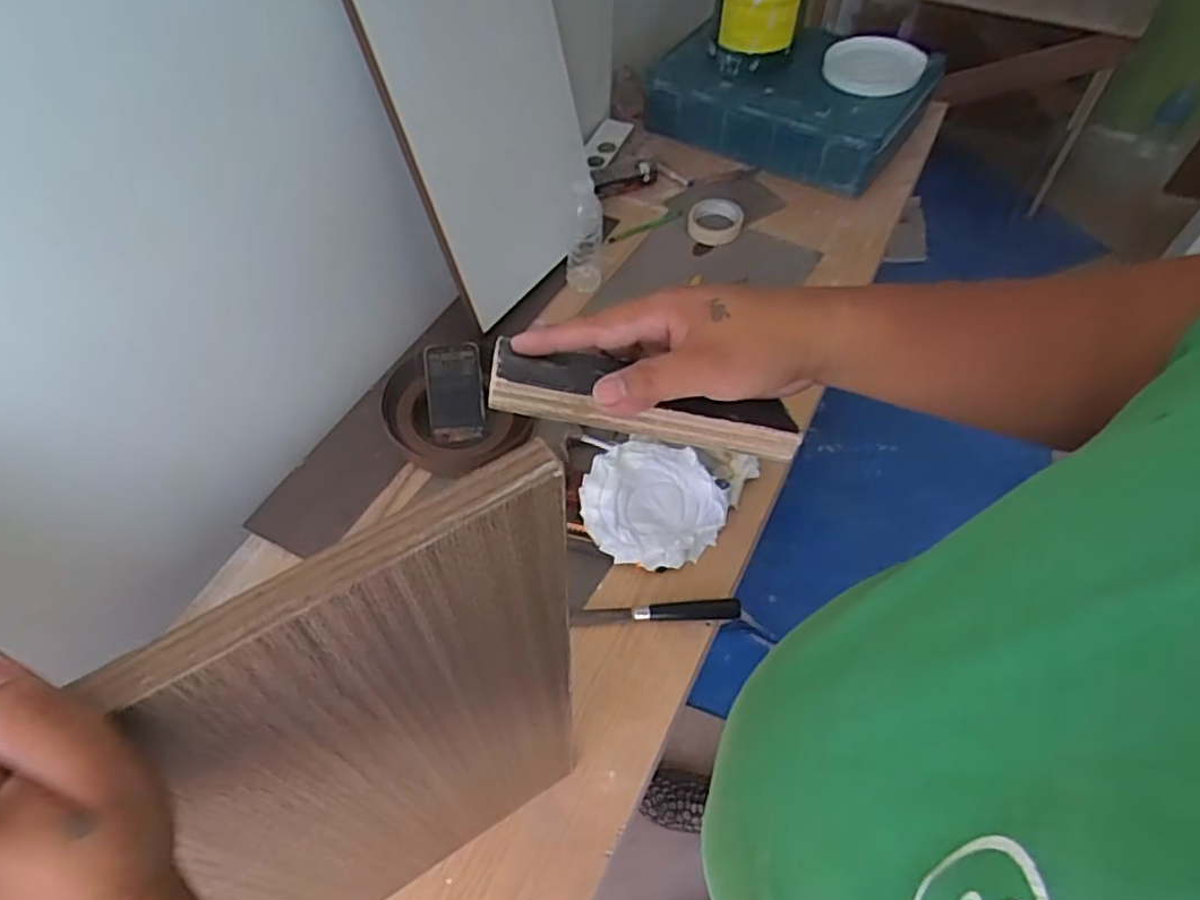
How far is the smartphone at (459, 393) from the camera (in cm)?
101.8
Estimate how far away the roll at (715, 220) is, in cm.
125.6
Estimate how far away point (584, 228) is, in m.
1.10
